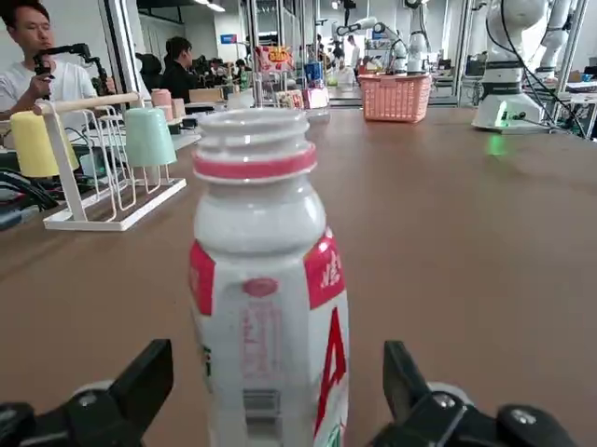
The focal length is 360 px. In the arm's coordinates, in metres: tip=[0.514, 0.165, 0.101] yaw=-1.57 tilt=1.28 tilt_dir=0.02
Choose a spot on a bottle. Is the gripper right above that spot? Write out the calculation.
Bottle: pixel (269, 280)
Going straight down, the gripper lands at: (281, 345)
Gap right in the picture ≈ 0.003 m
Gap up in the picture ≈ -0.029 m (measured in the arm's xy plane; from this camera angle, the point appears above the landing spot)
Picture right, in the arm's axes = (cos(yaw), sin(yaw)) = (cos(-1.57), sin(-1.57)) = (0.001, -1.000)
Picture up, in the arm's axes = (-sin(yaw), cos(yaw)) = (1.000, 0.001)
Move = gap right × picture right + gap up × picture up = 0.003 × (0.001, -1.000) + (-0.029) × (1.000, 0.001) = (-0.029, -0.003) m
Target = tip + move = (0.514, 0.165) + (-0.029, -0.003) = (0.485, 0.162) m
Length of the move = √((-0.029)² + (-0.003)²) = 0.029 m
Lined up (within 0.02 m)? 0.029 ≥ 0.02, so no
